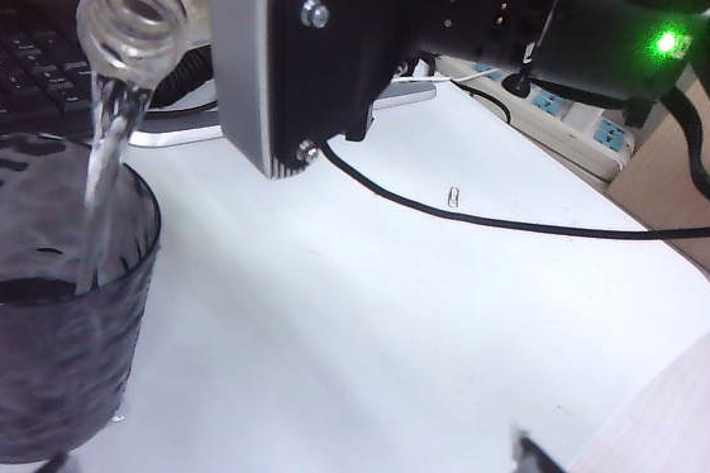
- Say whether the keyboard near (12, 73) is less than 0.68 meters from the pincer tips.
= yes
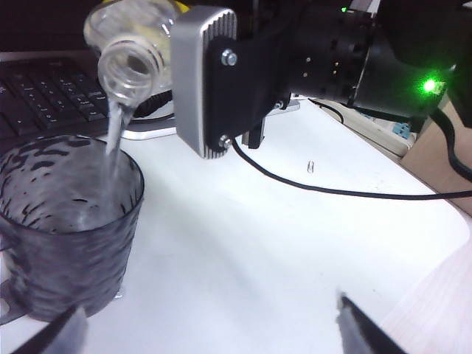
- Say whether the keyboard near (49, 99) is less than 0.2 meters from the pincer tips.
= no
